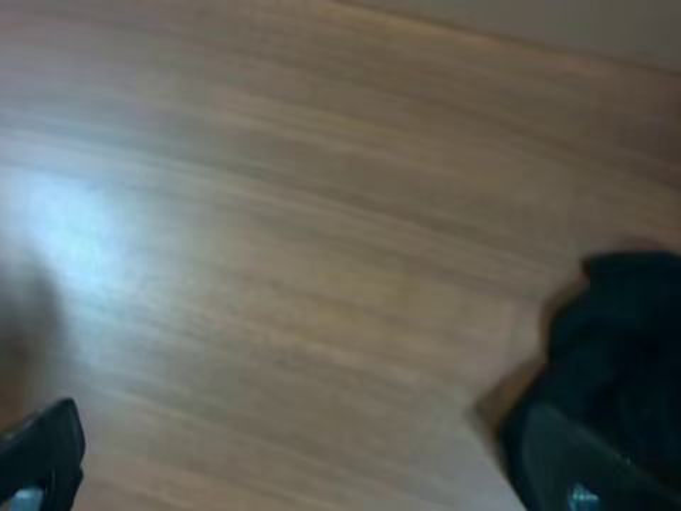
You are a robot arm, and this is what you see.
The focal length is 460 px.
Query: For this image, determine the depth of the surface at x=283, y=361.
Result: Maybe 16.6 inches.
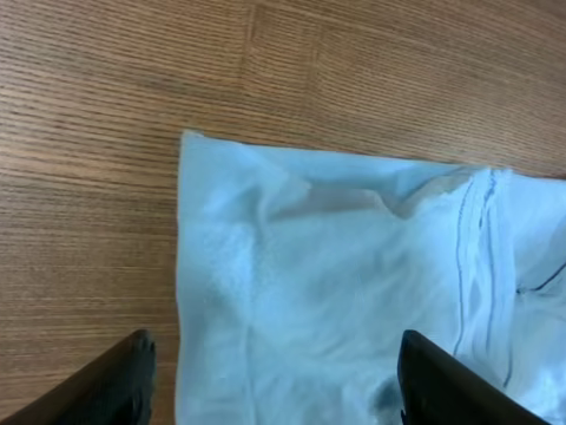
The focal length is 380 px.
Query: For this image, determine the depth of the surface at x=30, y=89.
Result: Maybe 6.3 inches.
